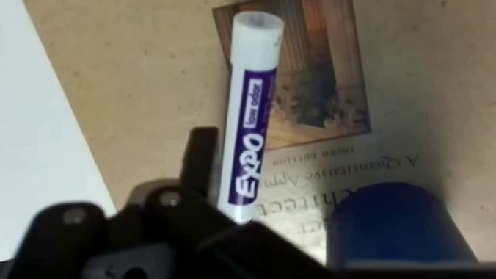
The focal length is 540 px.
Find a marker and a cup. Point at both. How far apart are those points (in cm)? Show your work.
Marker: at (249, 123), depth ~ 20.8 cm
Cup: at (396, 226), depth ~ 21.4 cm
Difference across the image ~ 7.1 cm
Depth difference = 21.4 - 20.8 = 0.6 cm
Straight-line distance = sqrt(difference across the image**2 + depth difference**2) = sqrt(7.1**2 + 0.6**2) = 7.1 cm
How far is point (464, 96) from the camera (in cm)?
22.1
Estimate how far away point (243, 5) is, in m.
0.20
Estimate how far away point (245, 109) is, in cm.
20.5
